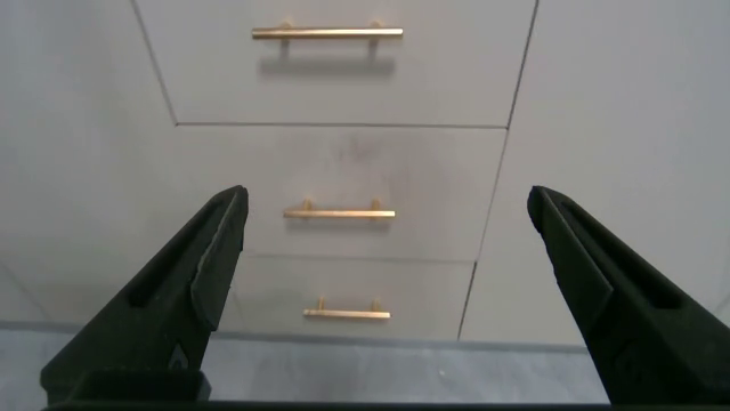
The range from the camera to the drawers located at (342, 171) is 467 mm.
Between the point at (309, 353) and the point at (195, 119), the one more in the foreground is the point at (195, 119).
The scene depth at the point at (237, 73) is 389 mm.
The direct distance between the drawers located at (342, 171) and the point at (422, 234) works out to 154 mm.
The distance from the camera to the point at (422, 234) comes out to 536 mm.
Between the point at (430, 385) and the point at (301, 63), the one closer to the camera is the point at (301, 63).
The camera sees the point at (41, 102) at a depth of 424 mm.
